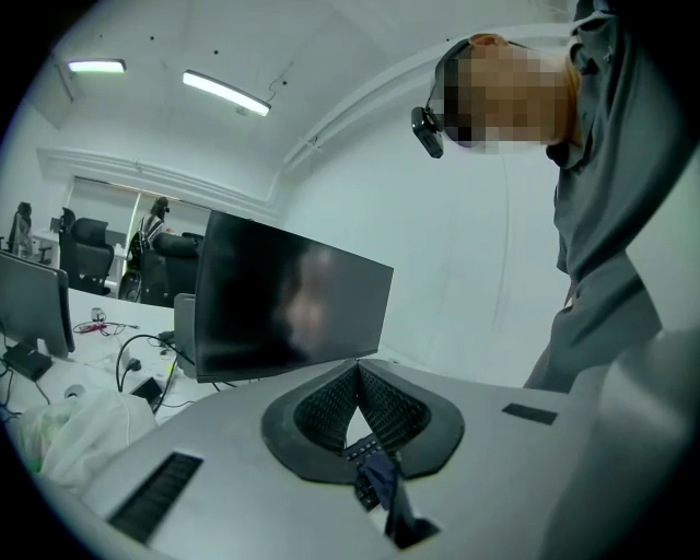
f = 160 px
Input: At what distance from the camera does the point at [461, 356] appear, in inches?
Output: 27.2 inches
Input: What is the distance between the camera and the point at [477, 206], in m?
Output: 0.747 meters
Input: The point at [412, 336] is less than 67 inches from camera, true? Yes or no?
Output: yes
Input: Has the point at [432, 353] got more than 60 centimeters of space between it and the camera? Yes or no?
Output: yes
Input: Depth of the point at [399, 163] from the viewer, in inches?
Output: 47.1 inches
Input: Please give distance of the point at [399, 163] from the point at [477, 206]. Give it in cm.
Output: 78.3 centimeters
